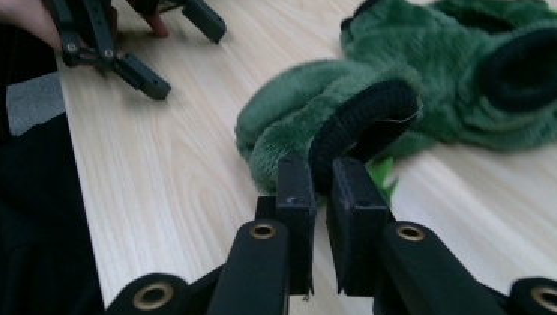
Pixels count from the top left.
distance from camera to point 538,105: 161 mm
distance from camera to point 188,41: 318 mm
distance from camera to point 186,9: 290 mm
